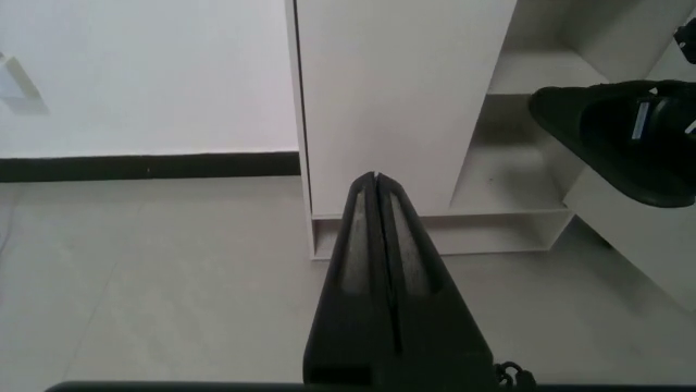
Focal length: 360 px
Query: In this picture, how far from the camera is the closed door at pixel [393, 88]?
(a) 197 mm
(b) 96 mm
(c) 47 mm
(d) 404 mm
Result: d
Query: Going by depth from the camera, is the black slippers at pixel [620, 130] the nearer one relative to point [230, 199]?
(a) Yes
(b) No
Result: a
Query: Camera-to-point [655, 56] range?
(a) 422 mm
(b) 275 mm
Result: a
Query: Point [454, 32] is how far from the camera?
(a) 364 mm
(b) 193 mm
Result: a
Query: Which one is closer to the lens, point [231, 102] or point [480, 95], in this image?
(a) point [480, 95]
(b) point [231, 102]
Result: a
